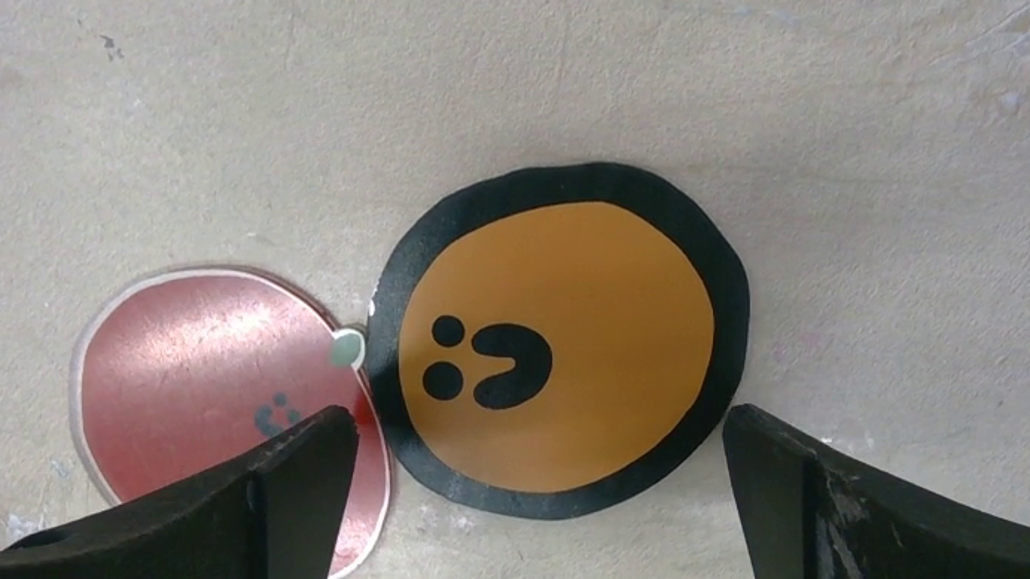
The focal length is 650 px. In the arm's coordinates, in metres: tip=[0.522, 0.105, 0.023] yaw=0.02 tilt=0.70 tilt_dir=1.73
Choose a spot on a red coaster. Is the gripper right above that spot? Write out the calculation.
Red coaster: at (212, 354)
Spot straight below the gripper: (541, 412)
Offset right in the picture ~ -0.081 m
Offset up in the picture ~ 0.013 m
Picture right, in the arm's axes = (cos(yaw), sin(yaw)) = (cos(0.02), sin(0.02)) = (1.000, 0.020)
Picture up, in the arm's axes = (-sin(yaw), cos(yaw)) = (-0.020, 1.000)
Move = offset right * picture right + offset up * picture up = -0.081 * (1.000, 0.020) + 0.013 * (-0.020, 1.000) = (-0.081, 0.011) m
Target = tip + move = (0.522, 0.105) + (-0.081, 0.011) = (0.441, 0.116) m
Distance to move = sqrt((-0.081)**2 + 0.011**2) = 0.082 m
Lined up (within 0.02 m)? 0.082 >= 0.02, so no
